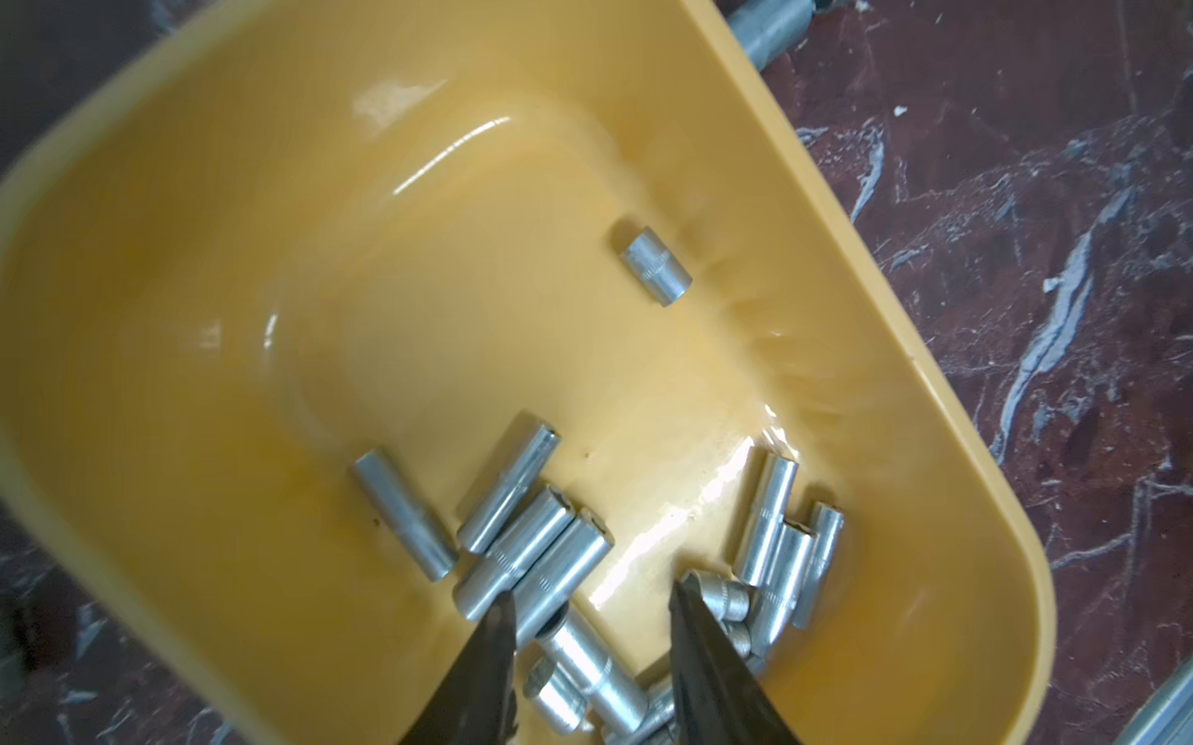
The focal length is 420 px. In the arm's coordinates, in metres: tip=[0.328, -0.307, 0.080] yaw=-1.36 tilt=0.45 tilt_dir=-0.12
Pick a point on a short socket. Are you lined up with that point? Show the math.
Short socket: pixel (655, 267)
Spot straight below the gripper: (574, 521)
Offset right in the picture ≈ 0.029 m
Offset up in the picture ≈ 0.081 m
Picture right, in the arm's axes = (cos(yaw), sin(yaw)) = (cos(-1.36), sin(-1.36)) = (0.209, -0.978)
Picture up, in the arm's axes = (-sin(yaw), cos(yaw)) = (0.978, 0.209)
Move = offset right · picture right + offset up · picture up = 0.029 · (0.209, -0.978) + 0.081 · (0.978, 0.209) = (0.085, -0.011) m
New position = tip + move = (0.328, -0.307) + (0.085, -0.011) = (0.413, -0.318) m
Length of the move = √(0.085² + (-0.011)²) = 0.086 m
Lined up (within 0.02 m)? 0.086 ≥ 0.02, so no
